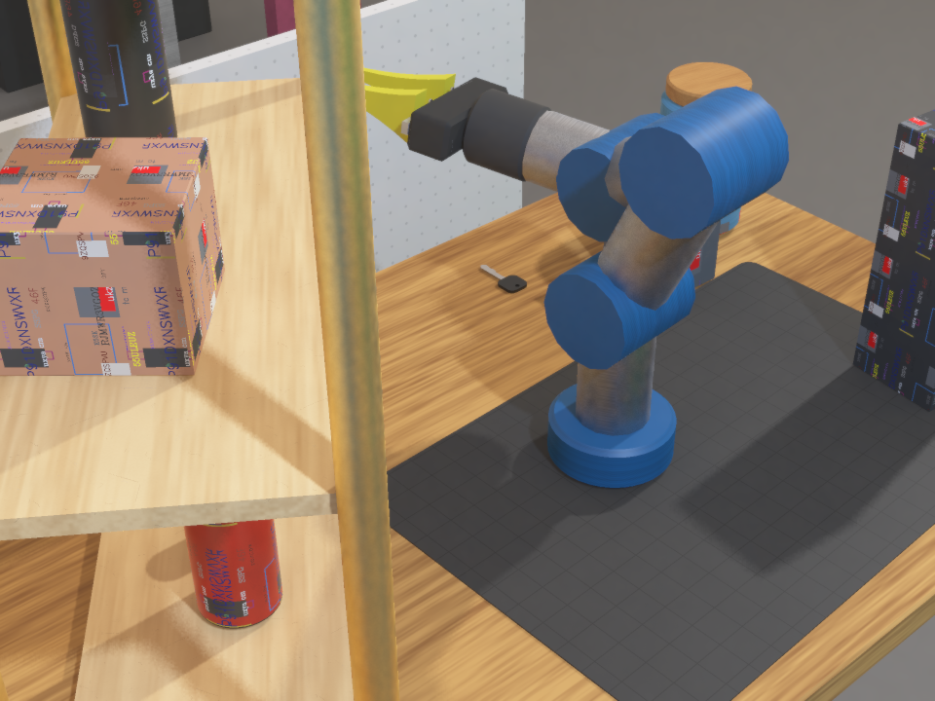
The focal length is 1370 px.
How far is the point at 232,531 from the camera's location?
78.8 centimetres

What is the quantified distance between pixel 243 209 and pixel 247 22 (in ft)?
11.190

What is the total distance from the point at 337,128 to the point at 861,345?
69.7 cm

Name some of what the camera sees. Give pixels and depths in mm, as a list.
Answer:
- box (107,256): 592 mm

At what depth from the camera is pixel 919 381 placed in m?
1.019

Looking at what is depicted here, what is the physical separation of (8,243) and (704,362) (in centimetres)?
62.4

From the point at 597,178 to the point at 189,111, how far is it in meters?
0.274

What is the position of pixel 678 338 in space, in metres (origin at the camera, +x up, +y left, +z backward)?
(0.010, -0.170, -1.105)

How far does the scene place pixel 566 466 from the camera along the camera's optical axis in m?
0.959

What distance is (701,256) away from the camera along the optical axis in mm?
1150

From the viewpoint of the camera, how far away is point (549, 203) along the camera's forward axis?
128.9 centimetres

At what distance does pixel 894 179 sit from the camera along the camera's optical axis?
0.972m

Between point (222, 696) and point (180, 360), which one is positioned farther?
point (222, 696)

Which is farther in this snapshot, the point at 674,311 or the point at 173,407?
the point at 674,311

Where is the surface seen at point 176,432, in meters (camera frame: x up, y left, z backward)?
(-0.036, 0.126, -0.595)

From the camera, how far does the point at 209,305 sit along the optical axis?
664 mm

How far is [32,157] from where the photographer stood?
2.110 ft

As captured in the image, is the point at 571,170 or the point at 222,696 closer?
the point at 222,696
